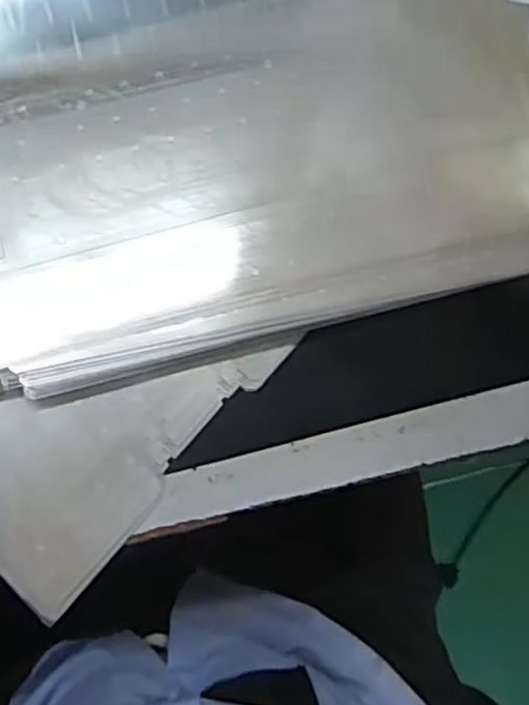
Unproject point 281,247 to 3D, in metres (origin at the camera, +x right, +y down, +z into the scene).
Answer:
(0.006, -0.052, 0.323)

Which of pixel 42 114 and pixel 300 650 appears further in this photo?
pixel 300 650

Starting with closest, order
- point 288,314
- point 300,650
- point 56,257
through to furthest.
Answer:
point 56,257
point 288,314
point 300,650

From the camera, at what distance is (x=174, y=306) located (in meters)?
0.312

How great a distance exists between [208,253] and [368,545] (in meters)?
0.391

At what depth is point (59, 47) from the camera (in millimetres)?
285

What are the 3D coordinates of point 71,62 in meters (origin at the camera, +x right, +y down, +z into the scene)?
(-0.091, -0.139, 0.290)

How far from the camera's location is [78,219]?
29.9 cm

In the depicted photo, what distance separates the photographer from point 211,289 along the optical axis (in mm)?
316

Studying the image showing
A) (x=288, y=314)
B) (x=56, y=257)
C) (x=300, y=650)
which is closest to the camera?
(x=56, y=257)

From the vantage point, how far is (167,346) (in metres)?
0.317

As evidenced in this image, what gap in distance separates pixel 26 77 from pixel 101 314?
0.121m

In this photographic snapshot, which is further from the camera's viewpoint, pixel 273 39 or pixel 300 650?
pixel 300 650

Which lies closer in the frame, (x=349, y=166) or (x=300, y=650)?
(x=349, y=166)

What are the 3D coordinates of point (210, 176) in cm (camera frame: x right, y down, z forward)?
(-2.7, -8.7, 31.8)

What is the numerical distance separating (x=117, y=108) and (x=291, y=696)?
36.3 cm

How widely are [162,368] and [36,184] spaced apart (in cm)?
10.6

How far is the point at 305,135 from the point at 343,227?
0.164 feet

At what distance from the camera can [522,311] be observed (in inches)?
15.50

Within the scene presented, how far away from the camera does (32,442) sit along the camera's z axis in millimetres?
315

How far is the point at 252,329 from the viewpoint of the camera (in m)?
0.327

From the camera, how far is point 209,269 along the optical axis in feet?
1.029

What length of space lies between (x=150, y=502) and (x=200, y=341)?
0.079 metres
